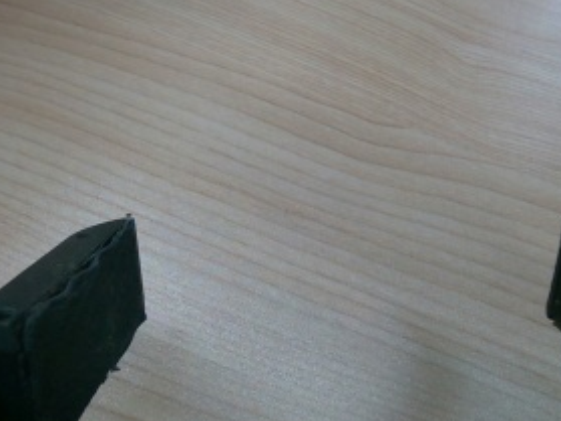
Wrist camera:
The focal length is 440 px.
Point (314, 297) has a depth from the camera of 13 cm.
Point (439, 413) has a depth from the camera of 12 cm.
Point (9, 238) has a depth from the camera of 14 cm.
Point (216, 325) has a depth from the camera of 13 cm.
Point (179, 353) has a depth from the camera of 12 cm.
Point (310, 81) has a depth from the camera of 18 cm.
